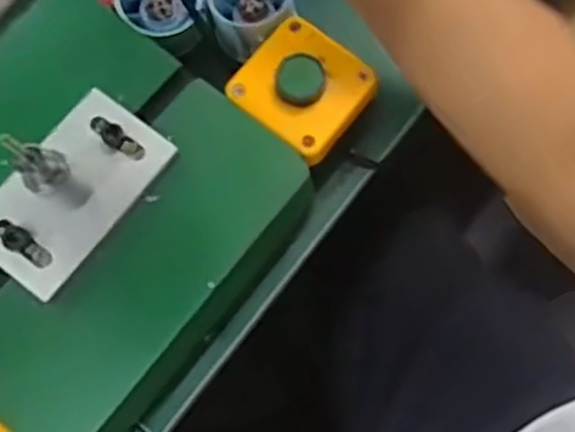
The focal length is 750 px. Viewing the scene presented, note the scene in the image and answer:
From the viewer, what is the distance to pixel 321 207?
1.569 feet

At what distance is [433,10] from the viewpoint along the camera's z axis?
0.381m

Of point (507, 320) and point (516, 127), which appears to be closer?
point (516, 127)

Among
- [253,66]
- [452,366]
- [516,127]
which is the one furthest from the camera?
[452,366]

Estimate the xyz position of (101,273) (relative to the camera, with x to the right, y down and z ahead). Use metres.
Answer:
(-0.093, 0.027, 0.409)

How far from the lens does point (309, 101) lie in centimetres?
42.9

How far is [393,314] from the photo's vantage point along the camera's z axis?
2.156 ft

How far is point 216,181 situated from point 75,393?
12.4 cm

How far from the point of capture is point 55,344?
402 mm

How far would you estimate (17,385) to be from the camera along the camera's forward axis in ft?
1.318

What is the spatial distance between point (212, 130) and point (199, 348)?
0.423 ft

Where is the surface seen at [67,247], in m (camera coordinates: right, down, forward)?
(-0.110, 0.014, 0.408)

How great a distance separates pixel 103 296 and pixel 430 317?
33.1cm

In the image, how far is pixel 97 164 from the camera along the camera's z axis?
16.34 inches

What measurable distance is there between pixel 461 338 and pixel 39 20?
1.346 ft

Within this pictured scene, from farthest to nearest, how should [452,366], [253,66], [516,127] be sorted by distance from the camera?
[452,366], [253,66], [516,127]

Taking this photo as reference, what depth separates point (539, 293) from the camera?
647 millimetres

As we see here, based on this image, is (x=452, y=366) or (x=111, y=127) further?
(x=452, y=366)

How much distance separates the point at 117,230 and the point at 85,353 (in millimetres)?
62

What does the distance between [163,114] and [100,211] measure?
61 mm

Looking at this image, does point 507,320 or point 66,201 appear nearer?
point 66,201

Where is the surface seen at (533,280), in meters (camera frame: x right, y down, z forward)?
(0.214, 0.056, 0.649)

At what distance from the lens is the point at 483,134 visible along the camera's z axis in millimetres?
407
